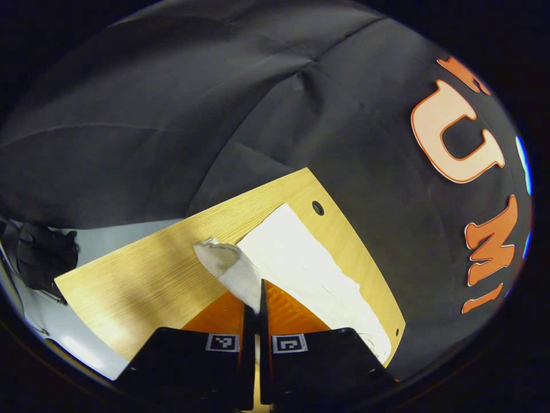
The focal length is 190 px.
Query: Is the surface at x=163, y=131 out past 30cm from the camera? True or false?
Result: True.
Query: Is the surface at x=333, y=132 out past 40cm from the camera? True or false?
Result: True.
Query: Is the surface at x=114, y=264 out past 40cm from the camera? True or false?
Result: False.
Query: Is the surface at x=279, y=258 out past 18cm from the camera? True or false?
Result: True.
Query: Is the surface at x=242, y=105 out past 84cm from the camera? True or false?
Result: False.
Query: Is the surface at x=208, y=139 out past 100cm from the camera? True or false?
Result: False.
